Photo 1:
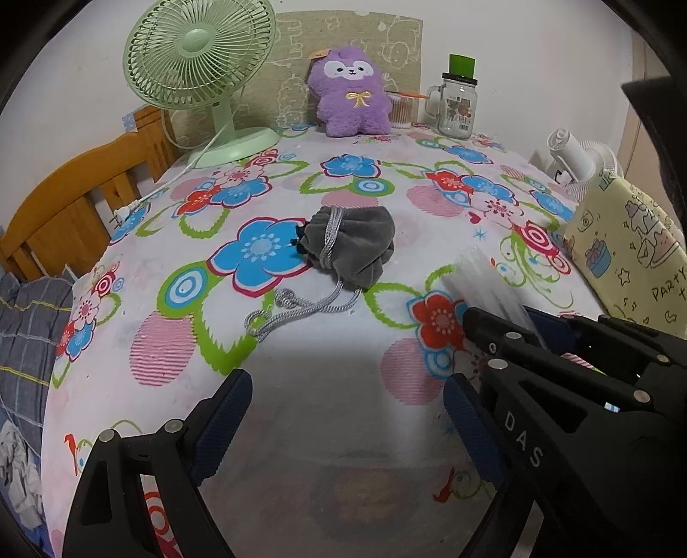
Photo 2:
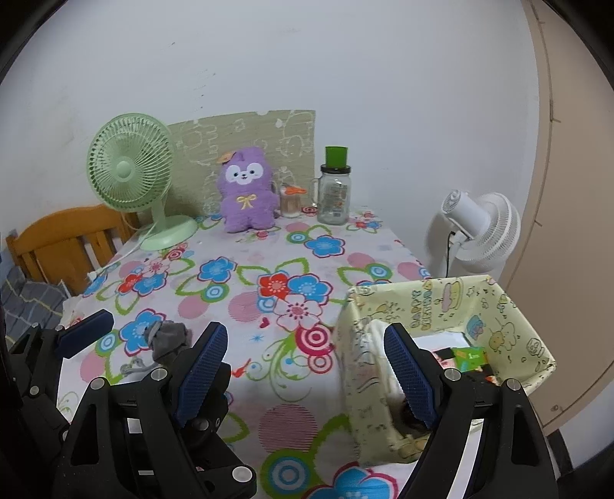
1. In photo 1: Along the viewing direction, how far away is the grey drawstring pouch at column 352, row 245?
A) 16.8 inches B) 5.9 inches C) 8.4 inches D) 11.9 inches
B
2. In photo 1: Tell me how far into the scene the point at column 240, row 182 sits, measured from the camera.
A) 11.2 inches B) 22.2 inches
A
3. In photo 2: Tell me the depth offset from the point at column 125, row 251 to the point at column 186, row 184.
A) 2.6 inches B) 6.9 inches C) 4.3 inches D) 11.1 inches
C
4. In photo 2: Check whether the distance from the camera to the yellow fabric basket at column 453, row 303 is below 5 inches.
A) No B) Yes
A
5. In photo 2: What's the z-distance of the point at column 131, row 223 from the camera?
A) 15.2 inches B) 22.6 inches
B
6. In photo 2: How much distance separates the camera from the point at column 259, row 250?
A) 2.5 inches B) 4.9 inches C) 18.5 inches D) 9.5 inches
C
